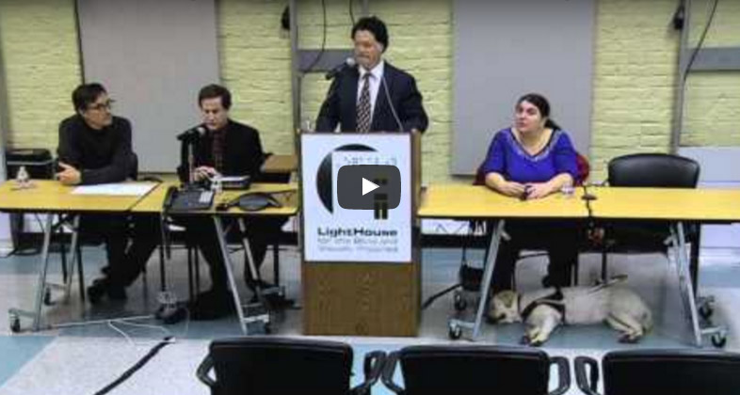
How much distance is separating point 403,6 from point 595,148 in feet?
4.84

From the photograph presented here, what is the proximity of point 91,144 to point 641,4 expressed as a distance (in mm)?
3244

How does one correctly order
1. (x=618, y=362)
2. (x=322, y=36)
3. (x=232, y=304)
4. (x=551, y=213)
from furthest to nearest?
(x=322, y=36)
(x=232, y=304)
(x=551, y=213)
(x=618, y=362)

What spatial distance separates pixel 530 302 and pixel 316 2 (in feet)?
7.64

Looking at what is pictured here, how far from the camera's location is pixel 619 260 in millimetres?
5324

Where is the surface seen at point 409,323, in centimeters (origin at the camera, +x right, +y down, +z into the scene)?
(18, 59, 404)

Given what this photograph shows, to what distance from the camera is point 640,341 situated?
4.01 metres

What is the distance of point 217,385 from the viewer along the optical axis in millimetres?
2432

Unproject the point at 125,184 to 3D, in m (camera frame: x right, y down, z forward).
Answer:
(-1.27, -0.07, 4.49)

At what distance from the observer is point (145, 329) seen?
4234 millimetres

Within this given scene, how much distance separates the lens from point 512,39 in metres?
5.15

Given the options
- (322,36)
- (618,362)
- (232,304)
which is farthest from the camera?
(322,36)

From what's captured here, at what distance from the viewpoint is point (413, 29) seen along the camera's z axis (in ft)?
17.3

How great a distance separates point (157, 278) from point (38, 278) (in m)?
0.71

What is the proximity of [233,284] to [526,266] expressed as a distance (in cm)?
199

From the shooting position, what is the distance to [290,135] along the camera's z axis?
217 inches

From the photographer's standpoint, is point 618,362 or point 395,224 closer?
point 618,362

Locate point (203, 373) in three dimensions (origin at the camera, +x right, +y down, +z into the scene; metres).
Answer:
(-0.48, 0.51, 2.47)

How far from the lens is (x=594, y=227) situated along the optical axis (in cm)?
419

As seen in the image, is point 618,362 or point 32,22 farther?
point 32,22

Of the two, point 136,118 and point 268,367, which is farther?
point 136,118

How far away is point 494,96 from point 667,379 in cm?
326

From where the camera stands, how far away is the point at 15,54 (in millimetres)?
5629
